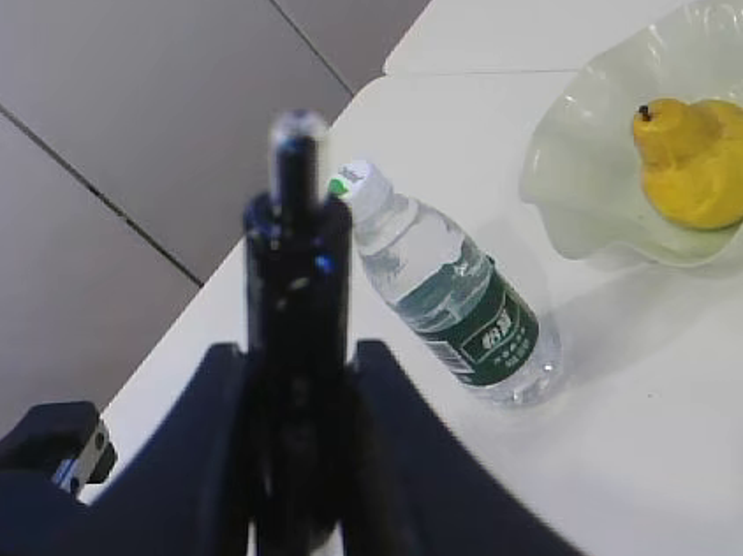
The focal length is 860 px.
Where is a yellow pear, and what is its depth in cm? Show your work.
Position in the image: (708, 153)
Edge pixels: (706, 101), (706, 227)
Size in pixels = 227 - 101 = 126 px
Actual size ~ 7.1 cm
Distance = focal length * actual size / size in pixels = 860 * 7.1 / 126 = 48.5 cm
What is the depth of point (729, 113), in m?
0.484
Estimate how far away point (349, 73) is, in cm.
131.0
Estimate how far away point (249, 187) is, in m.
1.254
